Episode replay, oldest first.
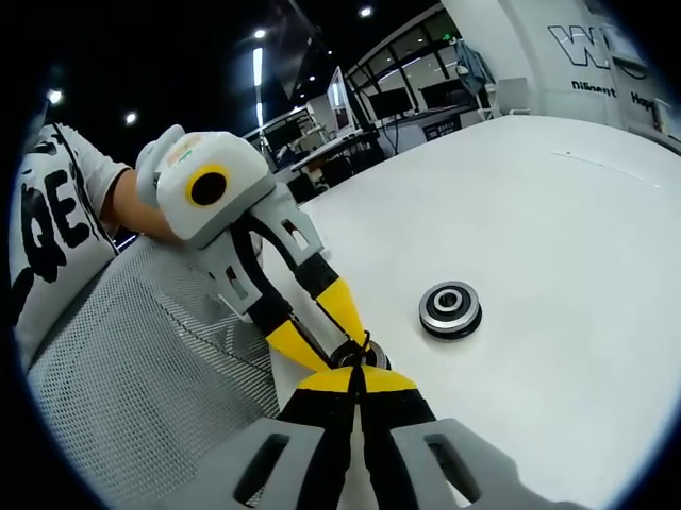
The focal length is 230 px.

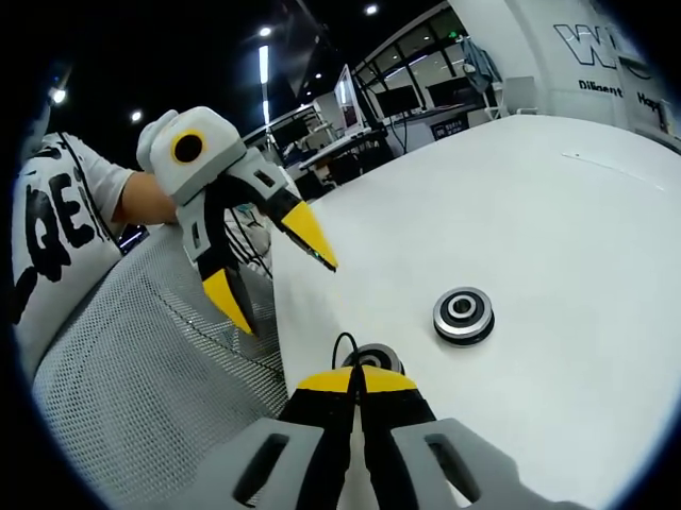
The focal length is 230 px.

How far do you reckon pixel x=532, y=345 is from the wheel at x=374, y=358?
0.108 m
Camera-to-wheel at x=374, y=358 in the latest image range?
About 0.138 m from the camera.
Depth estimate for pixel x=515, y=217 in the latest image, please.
It's 0.203 m away.
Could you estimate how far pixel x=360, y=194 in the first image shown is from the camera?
0.462 m from the camera.
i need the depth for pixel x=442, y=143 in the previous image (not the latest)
About 0.577 m from the camera.
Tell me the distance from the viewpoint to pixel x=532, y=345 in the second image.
It's about 0.103 m away.
